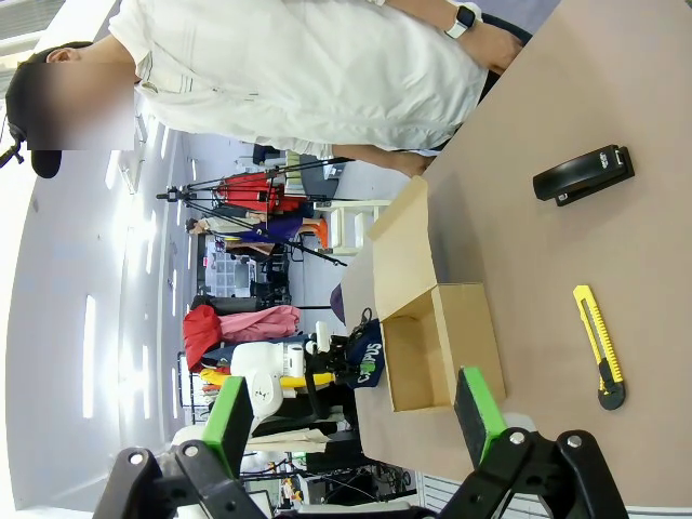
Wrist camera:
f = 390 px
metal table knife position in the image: Not in frame.
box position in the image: column 470, row 325
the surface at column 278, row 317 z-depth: 233.4 cm.
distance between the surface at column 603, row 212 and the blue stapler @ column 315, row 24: Not found.
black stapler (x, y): column 584, row 172
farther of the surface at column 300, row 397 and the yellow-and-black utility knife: The surface at column 300, row 397.
